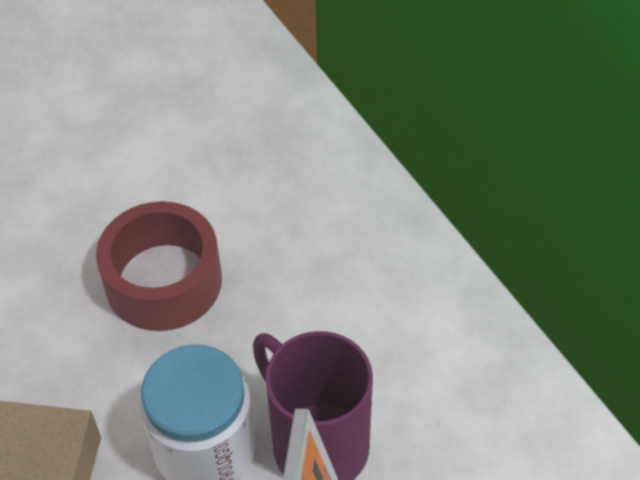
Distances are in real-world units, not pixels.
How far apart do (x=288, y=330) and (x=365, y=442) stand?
0.144 m

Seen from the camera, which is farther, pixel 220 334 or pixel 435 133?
pixel 435 133

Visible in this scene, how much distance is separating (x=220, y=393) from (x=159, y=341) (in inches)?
6.13

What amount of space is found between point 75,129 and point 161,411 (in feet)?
1.259

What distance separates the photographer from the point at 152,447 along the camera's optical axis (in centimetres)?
83.9

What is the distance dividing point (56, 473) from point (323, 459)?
0.237 metres

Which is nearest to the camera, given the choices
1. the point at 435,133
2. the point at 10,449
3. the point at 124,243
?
the point at 10,449

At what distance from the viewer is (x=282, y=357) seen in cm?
82.3

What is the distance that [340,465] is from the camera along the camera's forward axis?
83.7 cm

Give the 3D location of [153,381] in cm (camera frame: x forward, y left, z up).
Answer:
(81.3, 11.8, -10.0)

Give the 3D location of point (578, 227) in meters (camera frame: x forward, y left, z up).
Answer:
(1.276, -0.287, 0.014)

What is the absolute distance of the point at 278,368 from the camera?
2.713 feet

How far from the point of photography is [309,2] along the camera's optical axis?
2199 mm

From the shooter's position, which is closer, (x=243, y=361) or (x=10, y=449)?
(x=10, y=449)

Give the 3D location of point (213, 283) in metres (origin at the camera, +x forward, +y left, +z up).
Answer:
(0.950, 0.088, -0.036)

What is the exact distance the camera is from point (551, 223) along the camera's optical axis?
1326 mm

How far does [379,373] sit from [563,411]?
0.486ft

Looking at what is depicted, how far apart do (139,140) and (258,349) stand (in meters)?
0.305

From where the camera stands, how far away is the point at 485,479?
87.1cm

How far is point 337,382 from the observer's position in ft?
2.865

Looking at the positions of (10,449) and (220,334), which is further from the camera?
(220,334)

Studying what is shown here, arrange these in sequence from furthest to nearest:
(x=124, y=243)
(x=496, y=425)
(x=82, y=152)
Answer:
(x=82, y=152), (x=124, y=243), (x=496, y=425)

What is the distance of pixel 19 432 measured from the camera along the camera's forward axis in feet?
2.785
